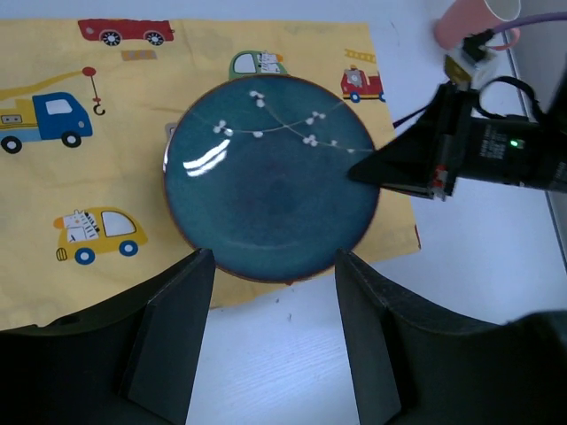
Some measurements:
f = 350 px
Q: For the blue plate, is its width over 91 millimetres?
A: Yes
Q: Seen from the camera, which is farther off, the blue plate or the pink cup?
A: pink cup
